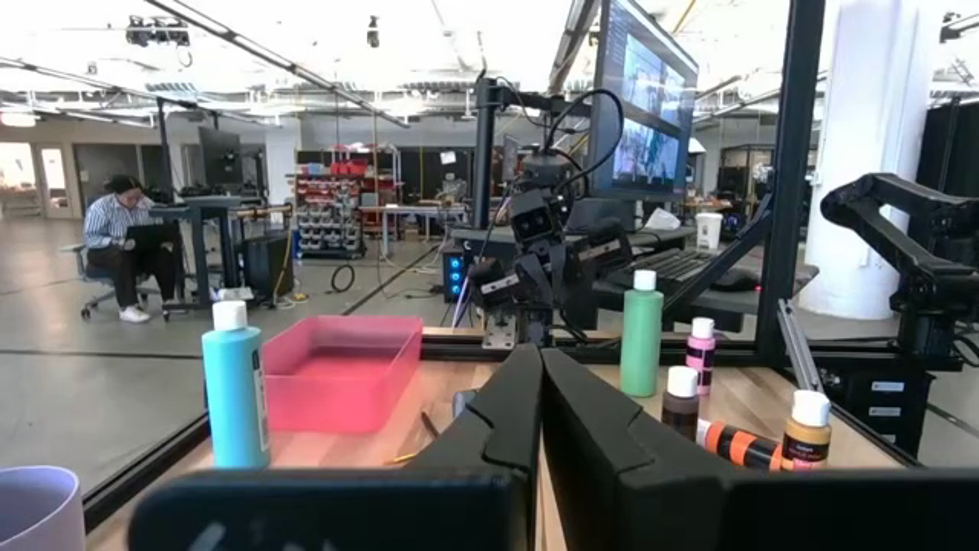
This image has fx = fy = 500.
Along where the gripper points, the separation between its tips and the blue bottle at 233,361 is 27.2 centimeters.
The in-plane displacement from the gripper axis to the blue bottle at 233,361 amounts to 23.2 centimeters to the left and 15.2 centimeters down.
